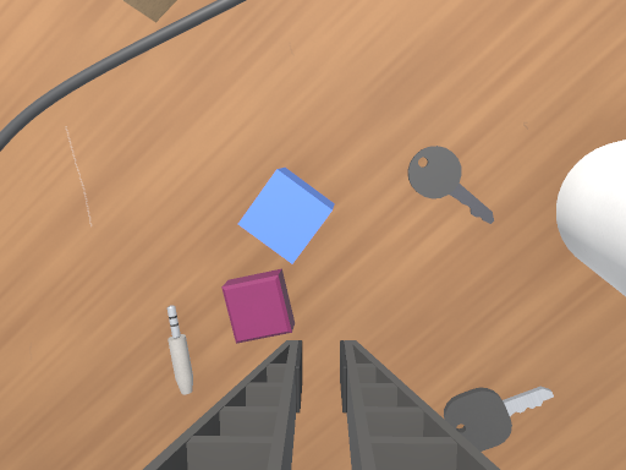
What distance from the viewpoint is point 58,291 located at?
0.235 metres

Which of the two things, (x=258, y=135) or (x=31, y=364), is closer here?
(x=258, y=135)

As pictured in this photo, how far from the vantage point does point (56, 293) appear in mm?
235

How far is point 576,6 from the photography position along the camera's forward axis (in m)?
0.203

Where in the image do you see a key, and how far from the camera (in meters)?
[444, 180], 0.213 meters

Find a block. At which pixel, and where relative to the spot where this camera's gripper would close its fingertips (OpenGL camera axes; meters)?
(286, 214), offset (-0.012, 0.043, -0.044)

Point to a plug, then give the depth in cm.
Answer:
[180, 354], 22.8 cm

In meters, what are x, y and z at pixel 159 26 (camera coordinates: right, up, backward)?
(-0.062, 0.084, -0.215)

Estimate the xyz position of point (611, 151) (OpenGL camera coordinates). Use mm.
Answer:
(104, 29, -185)

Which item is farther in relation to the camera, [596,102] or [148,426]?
[148,426]

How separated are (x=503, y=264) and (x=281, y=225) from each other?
9.4 cm

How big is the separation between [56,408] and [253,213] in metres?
0.136

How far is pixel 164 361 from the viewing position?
23.7 centimetres

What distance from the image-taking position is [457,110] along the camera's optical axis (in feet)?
0.695

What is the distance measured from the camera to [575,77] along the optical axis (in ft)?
0.679

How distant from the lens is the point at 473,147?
21.4cm

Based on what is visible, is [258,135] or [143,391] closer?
[258,135]

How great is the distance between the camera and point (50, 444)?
0.247m

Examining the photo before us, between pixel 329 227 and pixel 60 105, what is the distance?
12.3cm

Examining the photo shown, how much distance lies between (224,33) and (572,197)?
0.484 ft
